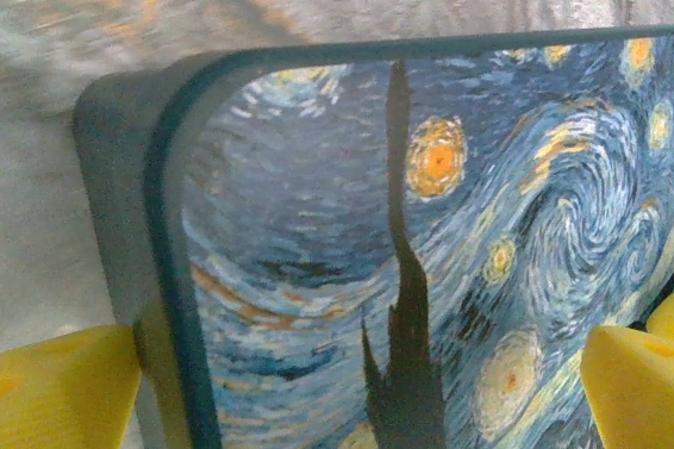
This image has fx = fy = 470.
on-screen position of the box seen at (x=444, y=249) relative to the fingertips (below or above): above
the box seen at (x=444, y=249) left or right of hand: right
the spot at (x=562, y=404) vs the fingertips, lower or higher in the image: lower
